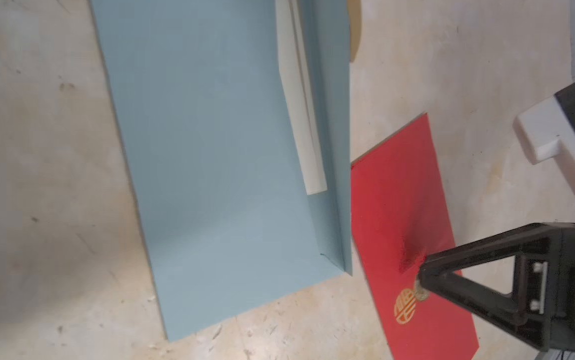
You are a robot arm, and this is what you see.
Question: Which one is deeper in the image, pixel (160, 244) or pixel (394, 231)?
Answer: Pixel (394, 231).

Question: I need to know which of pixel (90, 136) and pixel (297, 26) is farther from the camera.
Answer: Pixel (297, 26).

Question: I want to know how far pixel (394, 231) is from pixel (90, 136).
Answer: 7.5 inches.

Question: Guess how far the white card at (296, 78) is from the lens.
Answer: 7.5 inches.

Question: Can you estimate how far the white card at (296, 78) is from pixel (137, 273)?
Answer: 4.8 inches.

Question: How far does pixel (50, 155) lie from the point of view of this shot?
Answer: 4.8 inches.

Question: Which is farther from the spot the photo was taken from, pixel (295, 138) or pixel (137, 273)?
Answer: Pixel (295, 138).

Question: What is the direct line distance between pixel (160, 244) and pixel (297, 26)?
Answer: 5.0 inches.

